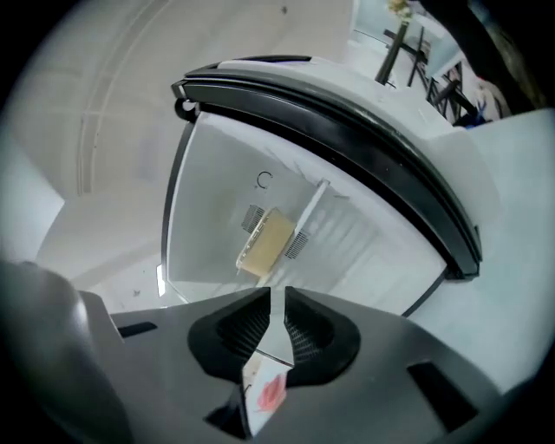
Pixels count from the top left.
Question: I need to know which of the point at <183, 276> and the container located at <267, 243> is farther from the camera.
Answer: the point at <183, 276>

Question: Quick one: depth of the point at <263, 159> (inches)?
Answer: 12.7 in

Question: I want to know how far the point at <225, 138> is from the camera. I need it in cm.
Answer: 18.0 cm

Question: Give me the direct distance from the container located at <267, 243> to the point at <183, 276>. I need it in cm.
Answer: 26.7 cm

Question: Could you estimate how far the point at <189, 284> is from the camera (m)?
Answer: 0.278 m

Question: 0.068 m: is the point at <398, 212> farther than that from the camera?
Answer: yes

